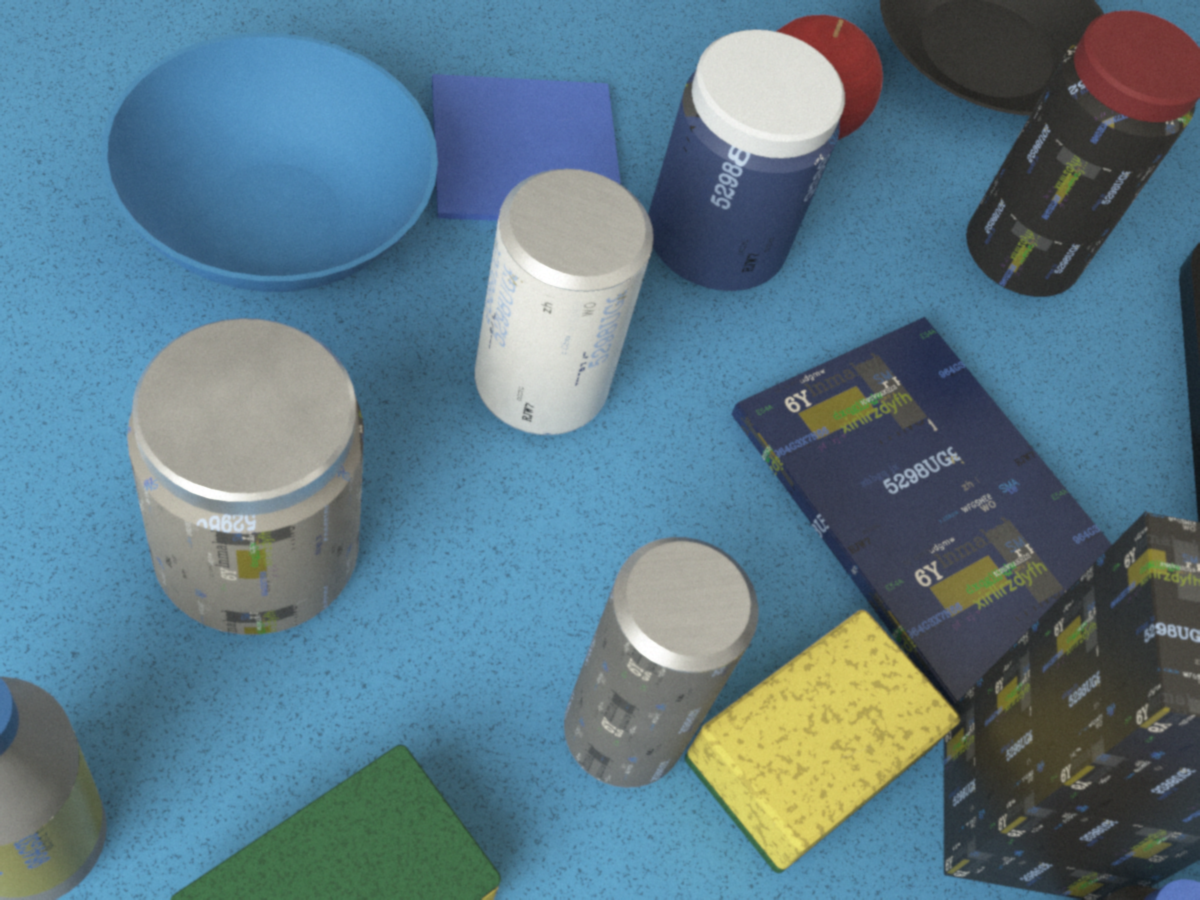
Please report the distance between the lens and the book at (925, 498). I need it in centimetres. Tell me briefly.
Estimated at 71.0 cm.
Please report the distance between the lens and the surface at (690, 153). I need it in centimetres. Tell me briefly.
Estimated at 70.1 cm.
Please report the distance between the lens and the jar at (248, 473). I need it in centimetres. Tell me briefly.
Estimated at 53.7 cm.
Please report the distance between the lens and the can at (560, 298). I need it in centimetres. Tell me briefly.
Estimated at 61.1 cm.
